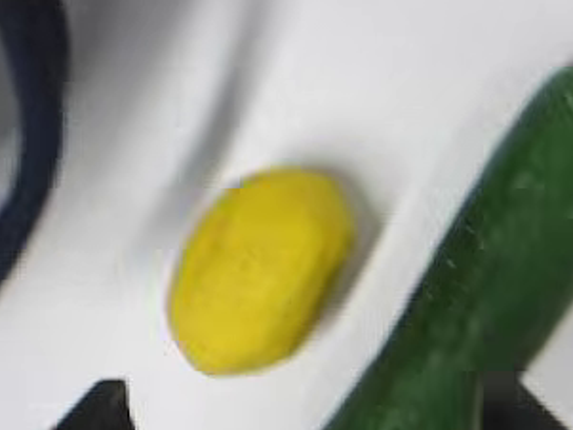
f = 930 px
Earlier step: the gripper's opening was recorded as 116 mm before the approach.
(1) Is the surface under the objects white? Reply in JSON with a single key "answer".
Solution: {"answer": "yes"}
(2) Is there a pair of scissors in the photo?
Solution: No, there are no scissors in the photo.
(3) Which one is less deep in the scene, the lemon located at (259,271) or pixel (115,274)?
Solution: The lemon located at (259,271).
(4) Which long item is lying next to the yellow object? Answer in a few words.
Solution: a dark green cucumber-like item
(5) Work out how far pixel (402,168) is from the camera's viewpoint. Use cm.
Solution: Around 28.9 centimetres.
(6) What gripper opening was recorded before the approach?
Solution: The recorded gripper opening was 116 mm.
